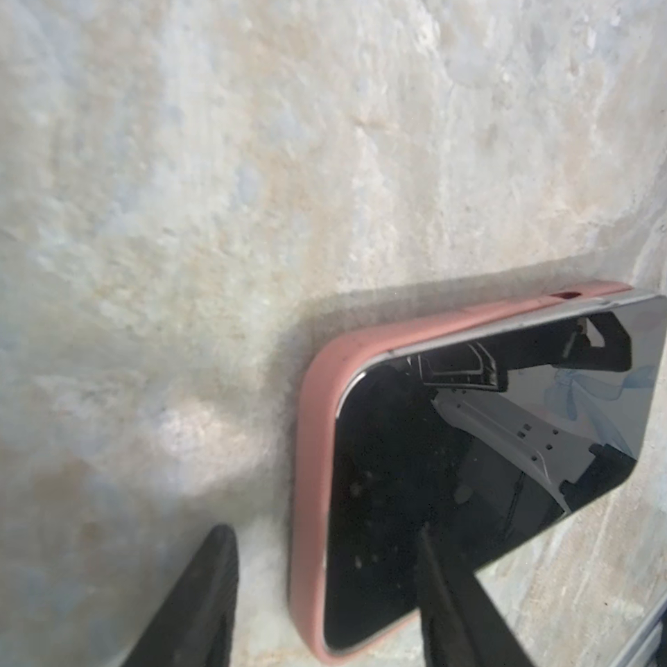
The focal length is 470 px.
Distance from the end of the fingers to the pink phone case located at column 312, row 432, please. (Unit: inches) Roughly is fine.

1 in from the fingertips.

